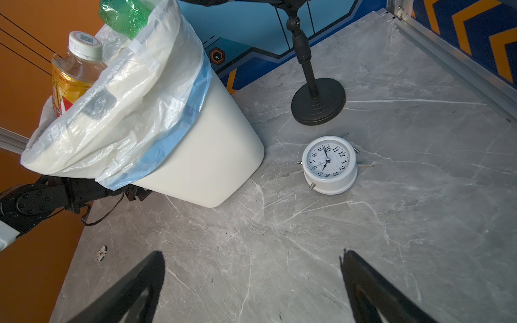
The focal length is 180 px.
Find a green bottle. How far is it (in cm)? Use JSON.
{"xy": [124, 15], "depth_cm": 26.6}
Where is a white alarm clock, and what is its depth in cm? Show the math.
Position in the image: (327, 163)
Endpoints: (304, 174), (355, 155)
Size in the image = √((355 - 304)² + (174 - 155)²) = 54 px
Real size ≈ 8.1 cm
Depth = focal length × real size / size in the image = 180 × 8.1 / 54 = 27.0 cm
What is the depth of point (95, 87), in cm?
16.0
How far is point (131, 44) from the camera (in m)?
0.161
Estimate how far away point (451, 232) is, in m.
0.224
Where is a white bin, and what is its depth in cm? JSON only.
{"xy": [216, 157], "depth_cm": 30.0}
